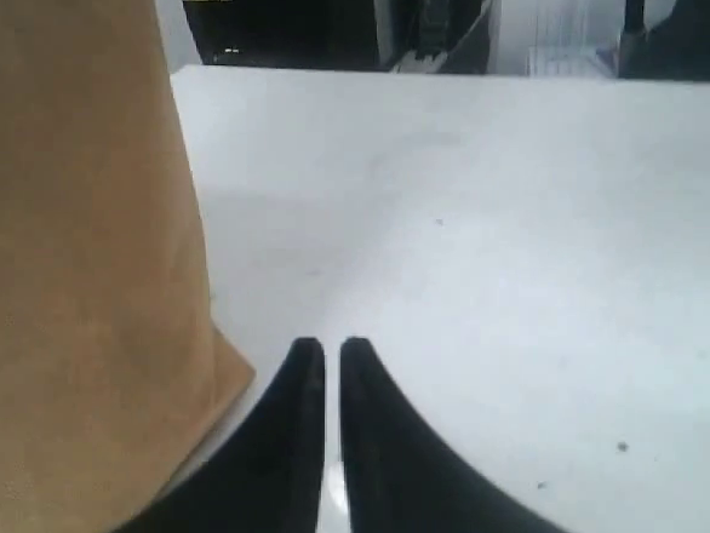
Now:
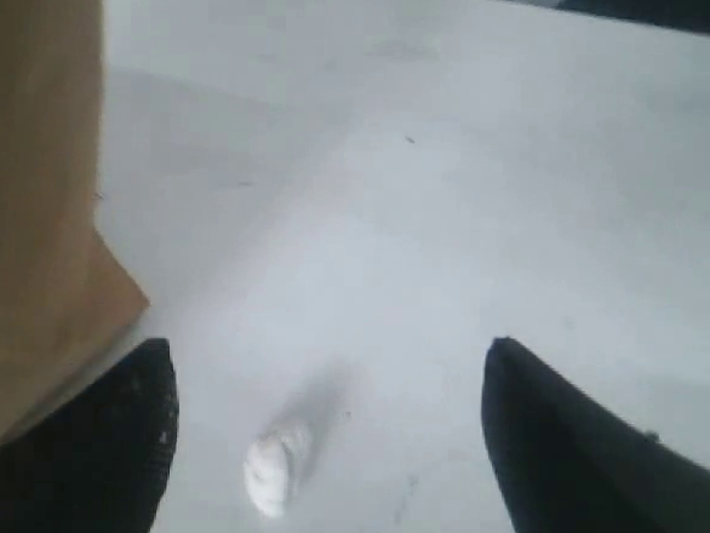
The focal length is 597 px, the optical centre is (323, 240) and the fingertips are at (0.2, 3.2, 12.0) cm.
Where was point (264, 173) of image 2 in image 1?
[328, 264]
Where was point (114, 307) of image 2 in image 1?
[234, 378]
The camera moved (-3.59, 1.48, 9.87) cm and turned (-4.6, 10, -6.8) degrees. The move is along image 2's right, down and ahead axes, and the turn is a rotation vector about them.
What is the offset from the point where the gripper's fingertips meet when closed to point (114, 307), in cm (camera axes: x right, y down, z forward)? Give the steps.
Same point in image 1: (234, 378)
Lens distortion: small
Without the rotation = (234, 378) rotated by (4.6, -10, 6.8) degrees = (112, 315)
Shift in y = 315 - 307 = 8 px, too small to triangulate
Depth by eye ≈ 22.4 cm
Right of the camera = (x - centre x) · depth / focal length = (114 - 323) · 22.4 / 597 = -7.8 cm
Down from the camera = (y - centre y) · depth / focal length = (307 - 240) · 22.4 / 597 = 2.5 cm
From the fingertips = (right, down, depth) - fingertips = (-7.8, 2.5, 22.4) - (0.2, 3.2, 12.0) = (-8.0, -0.7, 10.4) cm
Between the fingers? no
